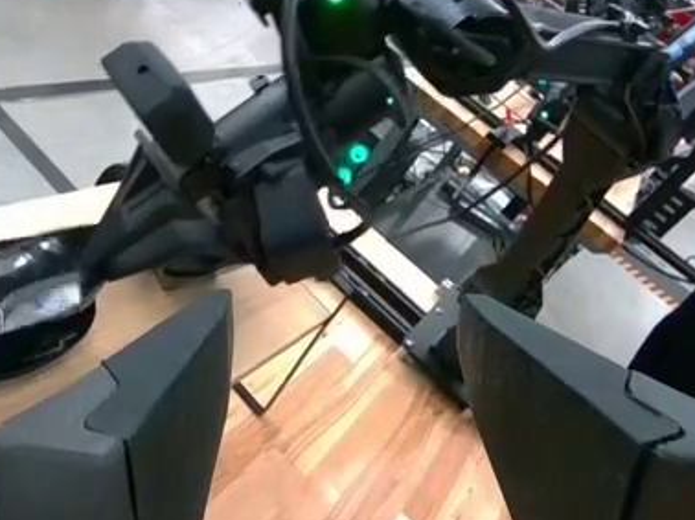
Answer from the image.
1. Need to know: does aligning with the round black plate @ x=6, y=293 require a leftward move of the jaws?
yes
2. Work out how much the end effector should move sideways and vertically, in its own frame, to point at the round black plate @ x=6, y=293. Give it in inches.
left: 7.3 inches, down: 4.1 inches
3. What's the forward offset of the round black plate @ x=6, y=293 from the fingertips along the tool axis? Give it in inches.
8.5 inches
